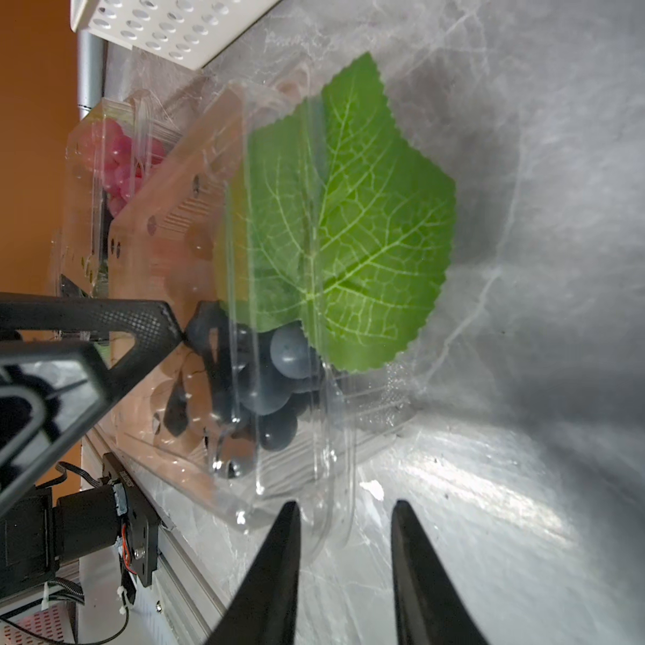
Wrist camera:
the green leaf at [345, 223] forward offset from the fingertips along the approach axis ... 2.9 centimeters.
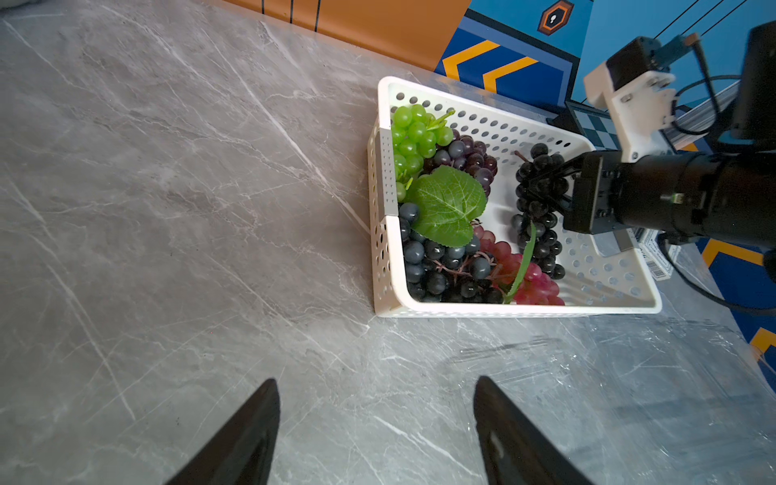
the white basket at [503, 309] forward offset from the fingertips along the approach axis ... 9.6 centimeters.
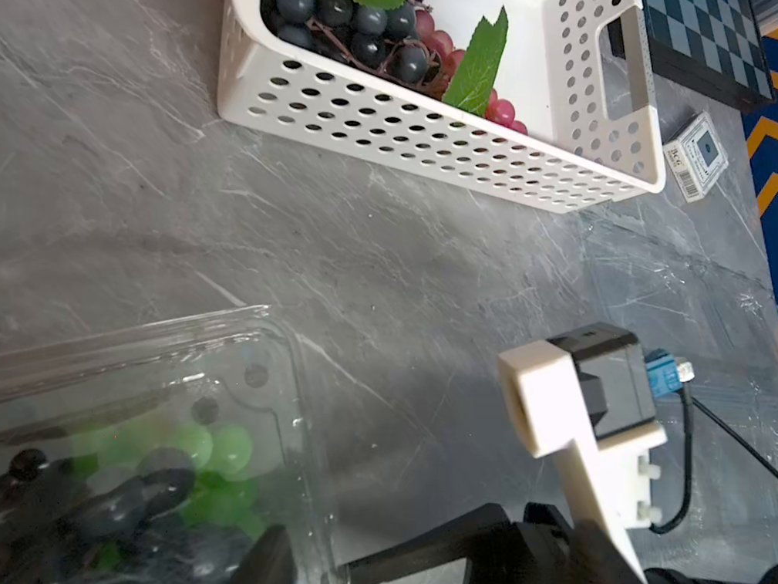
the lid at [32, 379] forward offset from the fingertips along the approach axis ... 9.6 centimeters.
